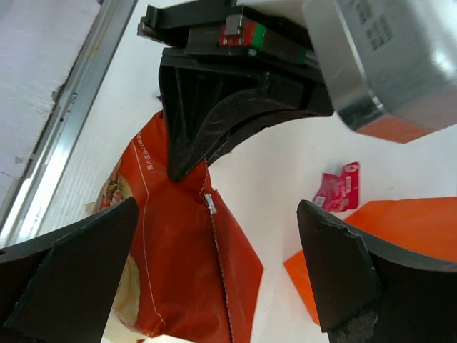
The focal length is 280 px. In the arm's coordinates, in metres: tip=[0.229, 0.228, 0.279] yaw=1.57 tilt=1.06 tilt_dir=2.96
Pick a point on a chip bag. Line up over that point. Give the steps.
Chip bag: pixel (179, 265)
Spot straight below the gripper: (204, 208)
Gap right in the picture ≈ -0.014 m
Gap up in the picture ≈ -0.035 m
Picture right, in the arm's axes = (cos(yaw), sin(yaw)) = (cos(1.57), sin(1.57)) = (0.001, 1.000)
Picture up, in the arm's axes = (-sin(yaw), cos(yaw)) = (-1.000, 0.001)
Move = gap right · picture right + gap up · picture up = -0.014 · (0.001, 1.000) + (-0.035) · (-1.000, 0.001) = (0.035, -0.014) m
Target = tip + move = (0.229, 0.228) + (0.035, -0.014) = (0.264, 0.214) m
Distance to move = √(0.035² + (-0.014)²) = 0.038 m
Lined up to begin with (within 0.02 m)? 0.038 ≥ 0.02, so no
